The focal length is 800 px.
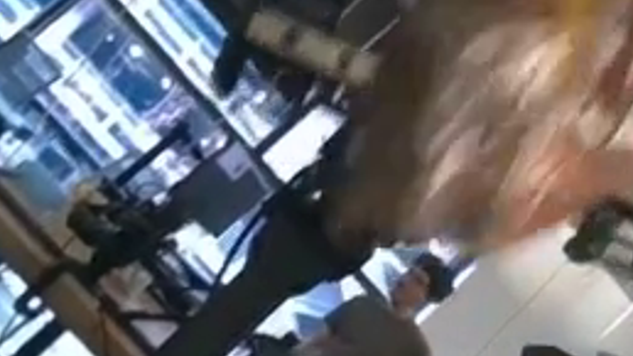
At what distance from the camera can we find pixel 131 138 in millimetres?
4342

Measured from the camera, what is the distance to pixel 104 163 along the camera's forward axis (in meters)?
4.309

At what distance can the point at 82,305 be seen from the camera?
1.745 meters

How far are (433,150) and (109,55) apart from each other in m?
4.486

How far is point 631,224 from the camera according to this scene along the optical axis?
0.296m

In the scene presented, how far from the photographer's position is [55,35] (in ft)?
14.393

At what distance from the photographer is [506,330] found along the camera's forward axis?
4475mm

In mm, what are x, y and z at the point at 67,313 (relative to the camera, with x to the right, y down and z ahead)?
(-544, 297, 1738)

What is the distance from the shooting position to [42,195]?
88.18 inches

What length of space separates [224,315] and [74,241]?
1.393 meters

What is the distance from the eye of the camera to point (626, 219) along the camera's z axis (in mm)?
296

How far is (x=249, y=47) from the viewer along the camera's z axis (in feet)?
0.932

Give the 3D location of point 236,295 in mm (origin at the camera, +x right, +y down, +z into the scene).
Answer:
(-64, 95, 639)

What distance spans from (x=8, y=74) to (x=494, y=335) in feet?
9.926

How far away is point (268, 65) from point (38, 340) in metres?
2.872

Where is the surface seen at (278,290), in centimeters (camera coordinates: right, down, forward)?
(-3.0, 9.2, 63.9)
